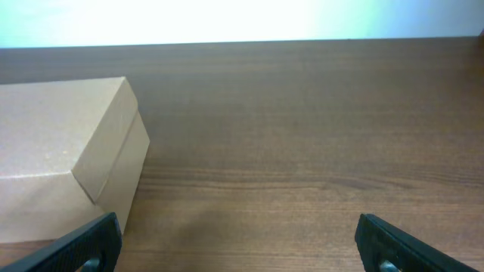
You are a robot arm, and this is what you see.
how far to the box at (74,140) from the fingertips
Answer in inches. A rough figure will do.
7 inches
